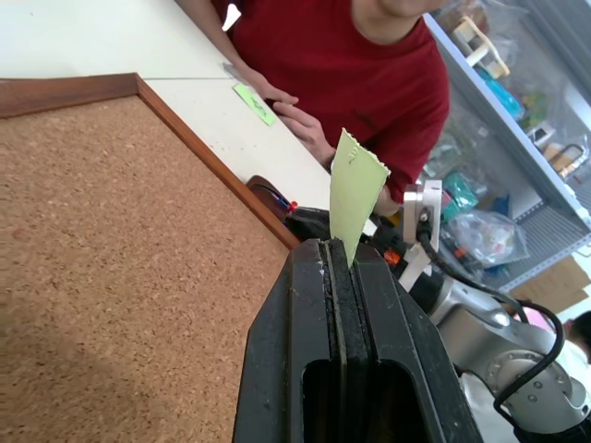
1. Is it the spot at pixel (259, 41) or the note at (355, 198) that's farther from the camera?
The spot at pixel (259, 41).
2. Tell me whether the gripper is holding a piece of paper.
Yes, it is
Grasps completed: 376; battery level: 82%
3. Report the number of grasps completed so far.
376 grasps have been completed so far.
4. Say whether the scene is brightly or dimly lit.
Brightly lit
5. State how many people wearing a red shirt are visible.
One
